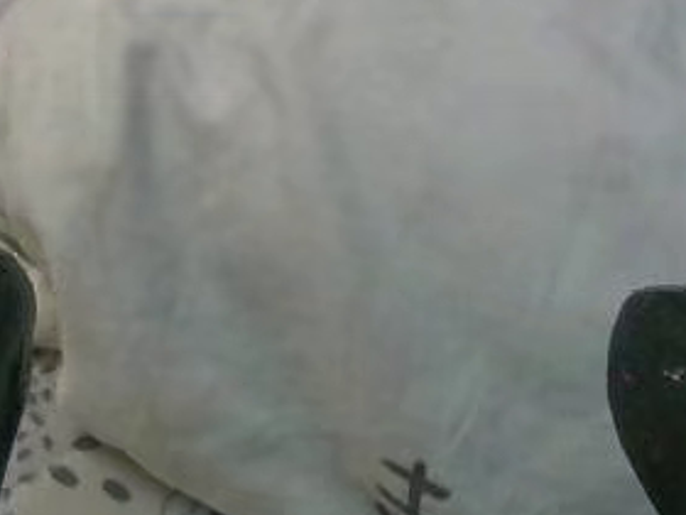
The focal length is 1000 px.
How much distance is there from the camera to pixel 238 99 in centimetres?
25.0

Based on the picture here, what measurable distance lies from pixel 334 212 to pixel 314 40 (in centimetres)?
4.4

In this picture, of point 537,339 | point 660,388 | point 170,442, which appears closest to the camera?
point 660,388

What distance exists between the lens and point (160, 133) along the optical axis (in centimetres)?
25.1

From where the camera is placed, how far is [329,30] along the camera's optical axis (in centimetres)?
25.2

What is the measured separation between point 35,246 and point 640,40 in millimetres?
165

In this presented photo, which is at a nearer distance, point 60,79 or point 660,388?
point 660,388

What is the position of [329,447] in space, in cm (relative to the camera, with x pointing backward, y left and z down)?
(-25.7, 0.3, 4.9)

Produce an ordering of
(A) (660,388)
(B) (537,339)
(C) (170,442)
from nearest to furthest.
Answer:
(A) (660,388), (B) (537,339), (C) (170,442)

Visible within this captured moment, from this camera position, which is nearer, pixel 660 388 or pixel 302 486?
pixel 660 388

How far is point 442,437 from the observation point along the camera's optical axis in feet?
0.80

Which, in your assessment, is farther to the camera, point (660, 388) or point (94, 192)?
point (94, 192)

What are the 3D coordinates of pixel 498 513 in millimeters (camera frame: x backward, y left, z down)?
(-242, -37, 61)

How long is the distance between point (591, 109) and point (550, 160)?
0.054 feet

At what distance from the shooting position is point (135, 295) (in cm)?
25.6

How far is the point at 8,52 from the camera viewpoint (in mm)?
281

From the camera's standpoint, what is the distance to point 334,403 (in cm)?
25.3

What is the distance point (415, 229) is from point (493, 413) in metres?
0.05

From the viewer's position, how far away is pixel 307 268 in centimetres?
24.7

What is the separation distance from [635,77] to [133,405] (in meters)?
0.15

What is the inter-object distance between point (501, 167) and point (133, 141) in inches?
3.62

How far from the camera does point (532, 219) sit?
0.774 ft

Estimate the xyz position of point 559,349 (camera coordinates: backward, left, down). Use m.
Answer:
(-0.234, -0.050, 0.021)
